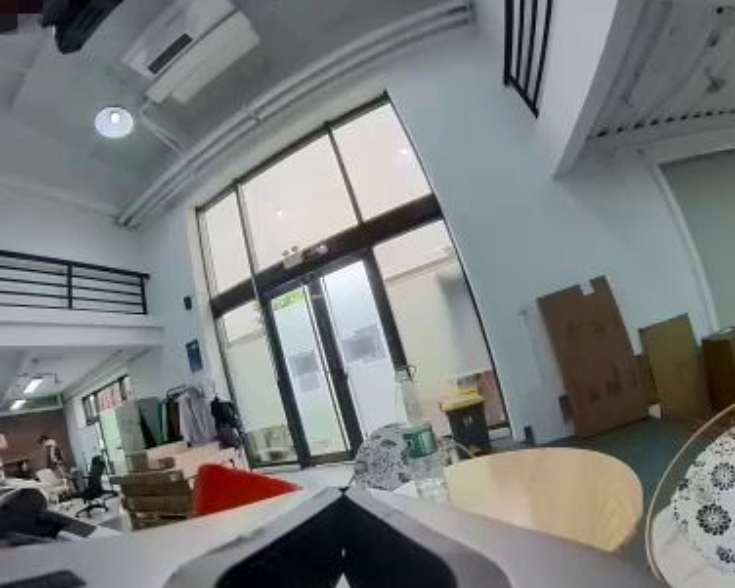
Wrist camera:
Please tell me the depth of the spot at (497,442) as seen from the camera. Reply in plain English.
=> Around 2.54 m.
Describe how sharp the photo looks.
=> Slightly soft, with fine detail smeared
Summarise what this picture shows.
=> A tilted wide-angle view of a high-ceilinged indoor space with tall glass doors, a round wooden table, a plastic bottle, patterned chairs and cardboard leaning against a wall.
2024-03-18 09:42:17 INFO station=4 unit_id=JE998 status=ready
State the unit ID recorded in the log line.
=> The unit ID recorded is JE998.
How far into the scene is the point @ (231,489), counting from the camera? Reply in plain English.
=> The camera is 0.14 m from the point @ (231,489).
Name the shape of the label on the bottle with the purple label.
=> The bottle's label is green, not purple; its shape looks like a band.
